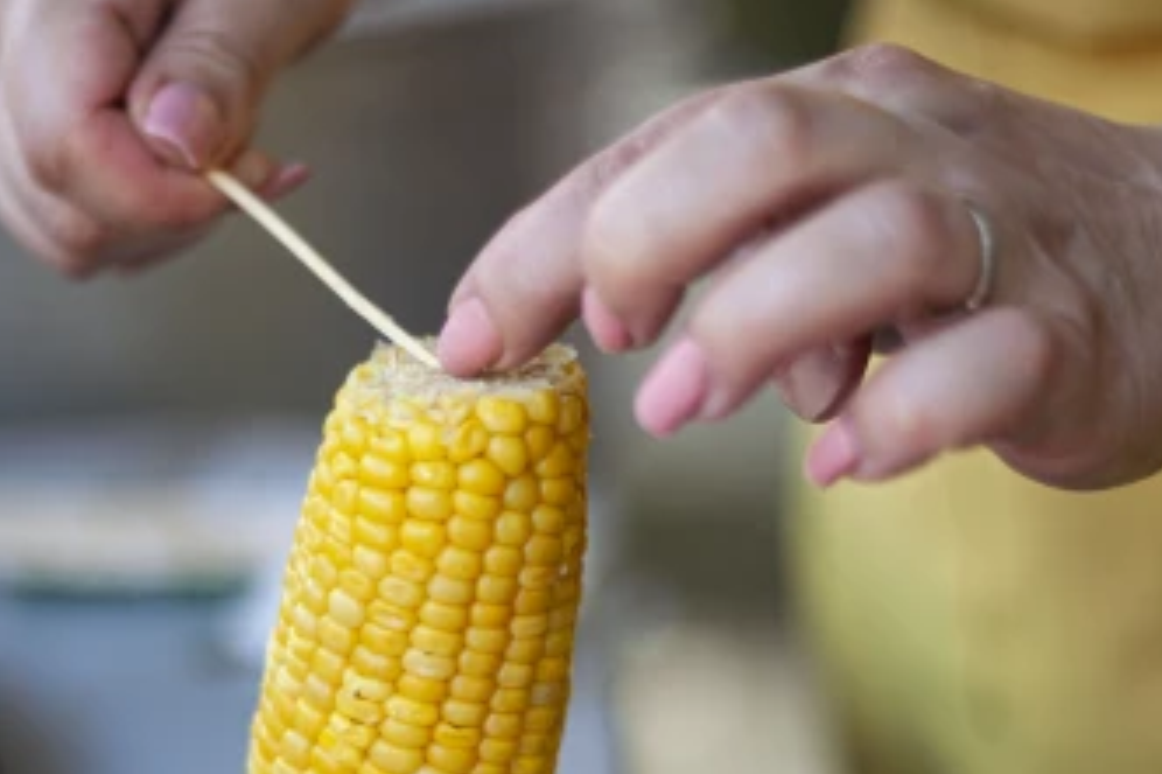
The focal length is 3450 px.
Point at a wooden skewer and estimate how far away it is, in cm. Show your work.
Location: (320, 267)
Edge pixels: (204, 173), (439, 369)
Span in the image = √((439 - 204)² + (369 - 173)²) = 306 px
Real span ≈ 6.8 cm
Depth = focal length · real span / span in the image = 3450 · 6.8 / 306 = 76.7 cm
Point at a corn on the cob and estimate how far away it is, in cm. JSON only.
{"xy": [407, 761], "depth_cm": 69.9}
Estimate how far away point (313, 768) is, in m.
0.710
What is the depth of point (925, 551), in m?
1.027
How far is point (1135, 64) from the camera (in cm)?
92.2
